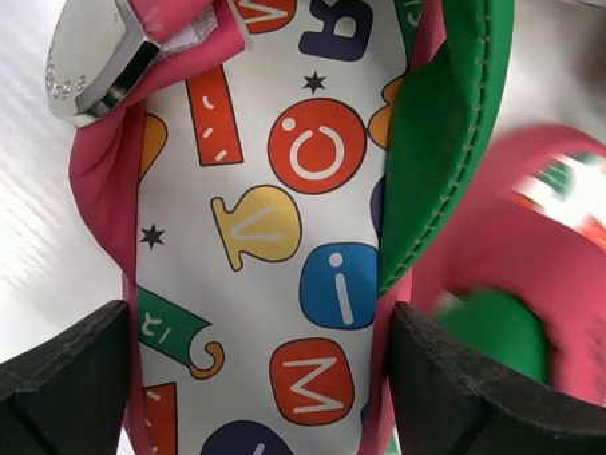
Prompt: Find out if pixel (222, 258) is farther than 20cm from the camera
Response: no

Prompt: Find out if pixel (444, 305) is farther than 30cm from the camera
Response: no

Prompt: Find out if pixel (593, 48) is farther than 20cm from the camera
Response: yes

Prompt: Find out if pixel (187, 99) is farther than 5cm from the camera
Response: yes

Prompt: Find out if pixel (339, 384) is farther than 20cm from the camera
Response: no

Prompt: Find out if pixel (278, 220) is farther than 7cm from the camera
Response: yes

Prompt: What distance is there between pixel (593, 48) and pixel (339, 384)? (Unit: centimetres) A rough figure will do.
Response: around 23cm

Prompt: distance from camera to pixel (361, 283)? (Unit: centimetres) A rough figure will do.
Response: around 13cm

